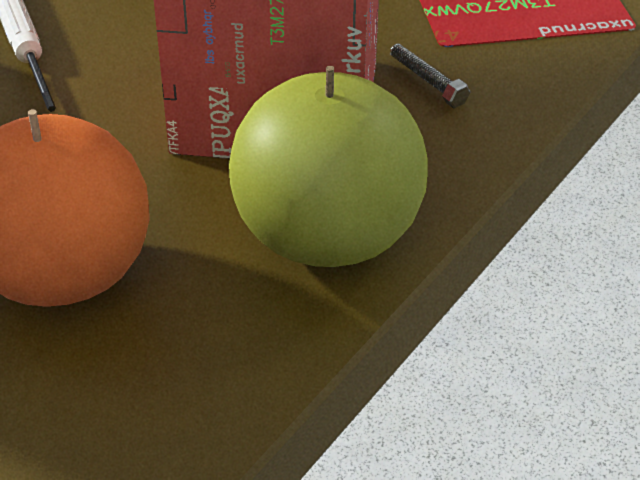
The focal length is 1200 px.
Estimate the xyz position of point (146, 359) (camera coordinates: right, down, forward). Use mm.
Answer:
(-54, 37, 371)

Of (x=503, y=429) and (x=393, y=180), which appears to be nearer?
(x=393, y=180)

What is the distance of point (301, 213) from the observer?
365 mm

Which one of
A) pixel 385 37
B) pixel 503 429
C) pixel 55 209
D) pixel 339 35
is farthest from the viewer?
pixel 503 429

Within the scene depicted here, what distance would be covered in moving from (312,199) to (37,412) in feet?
0.338

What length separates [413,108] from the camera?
0.467m

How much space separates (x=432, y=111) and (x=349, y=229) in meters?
0.114

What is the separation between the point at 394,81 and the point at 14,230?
186 mm

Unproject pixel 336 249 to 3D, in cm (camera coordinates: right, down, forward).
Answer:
(0.5, 0.3, 37.3)

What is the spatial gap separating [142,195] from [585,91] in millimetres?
196

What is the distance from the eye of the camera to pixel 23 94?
0.472 meters

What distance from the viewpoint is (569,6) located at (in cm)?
52.1

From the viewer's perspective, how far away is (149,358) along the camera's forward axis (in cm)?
37.1

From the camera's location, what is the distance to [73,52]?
0.493 meters

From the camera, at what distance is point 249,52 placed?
41.0cm

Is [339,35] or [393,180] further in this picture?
[339,35]

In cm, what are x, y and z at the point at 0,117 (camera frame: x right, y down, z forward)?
(-12.2, -4.7, 46.1)

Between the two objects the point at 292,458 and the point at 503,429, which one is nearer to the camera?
the point at 292,458

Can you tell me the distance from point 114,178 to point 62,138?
0.020 meters

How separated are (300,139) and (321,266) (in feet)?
0.156

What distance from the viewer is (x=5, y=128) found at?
36.8 cm

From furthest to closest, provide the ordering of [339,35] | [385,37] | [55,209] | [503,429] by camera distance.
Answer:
[503,429] → [385,37] → [339,35] → [55,209]

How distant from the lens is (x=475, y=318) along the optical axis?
1481 mm
